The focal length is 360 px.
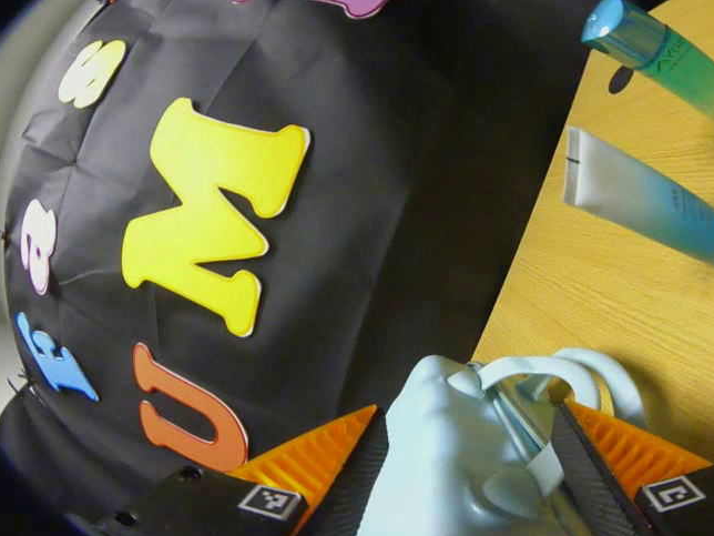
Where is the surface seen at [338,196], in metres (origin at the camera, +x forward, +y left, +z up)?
(0.482, 0.028, 0.109)

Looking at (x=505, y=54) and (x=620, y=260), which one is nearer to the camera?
(x=620, y=260)

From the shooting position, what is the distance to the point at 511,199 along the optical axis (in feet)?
1.511

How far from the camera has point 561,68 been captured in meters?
0.414

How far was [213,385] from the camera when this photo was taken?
58.4 cm

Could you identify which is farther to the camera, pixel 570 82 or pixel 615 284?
pixel 570 82

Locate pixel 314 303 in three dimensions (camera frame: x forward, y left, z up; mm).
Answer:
(514, 64, -57)

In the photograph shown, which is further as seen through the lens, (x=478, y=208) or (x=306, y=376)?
(x=306, y=376)

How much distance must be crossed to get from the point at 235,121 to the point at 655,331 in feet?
1.939

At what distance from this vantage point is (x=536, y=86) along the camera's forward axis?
0.422m

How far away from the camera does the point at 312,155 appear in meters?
0.478

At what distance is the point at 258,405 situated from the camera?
0.572 metres

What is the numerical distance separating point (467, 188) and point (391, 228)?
0.401 ft

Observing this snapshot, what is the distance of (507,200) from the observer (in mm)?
461

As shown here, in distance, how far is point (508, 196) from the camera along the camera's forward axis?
1.510ft

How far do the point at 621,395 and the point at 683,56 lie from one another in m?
0.217

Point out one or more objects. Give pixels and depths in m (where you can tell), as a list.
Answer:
- small pale blue suitcase (455, 523)
- white-to-blue tube (654, 213): 0.117 m
- looped handle (564, 374)
- green-blue bottle (681, 73): 0.097 m

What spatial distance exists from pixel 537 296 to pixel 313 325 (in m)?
0.318
